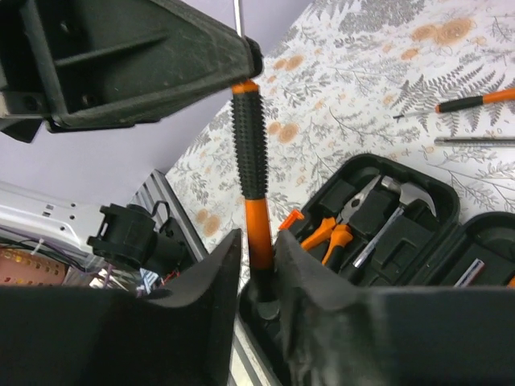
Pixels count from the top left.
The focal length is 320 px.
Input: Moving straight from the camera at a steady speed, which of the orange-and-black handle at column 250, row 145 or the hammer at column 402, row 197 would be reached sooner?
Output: The orange-and-black handle.
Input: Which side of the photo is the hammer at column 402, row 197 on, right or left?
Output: Right.
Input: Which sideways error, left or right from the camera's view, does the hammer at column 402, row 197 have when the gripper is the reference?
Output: Right.
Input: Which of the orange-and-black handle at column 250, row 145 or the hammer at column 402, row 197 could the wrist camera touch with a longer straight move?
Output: The hammer.
